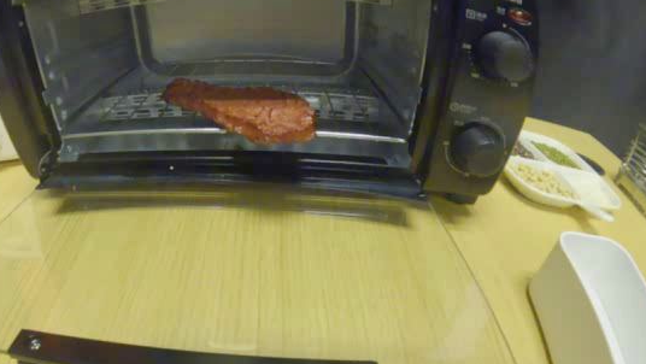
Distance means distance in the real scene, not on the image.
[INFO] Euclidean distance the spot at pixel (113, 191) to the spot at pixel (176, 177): 5 cm.
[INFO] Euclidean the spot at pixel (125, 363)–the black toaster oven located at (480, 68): 25 cm.
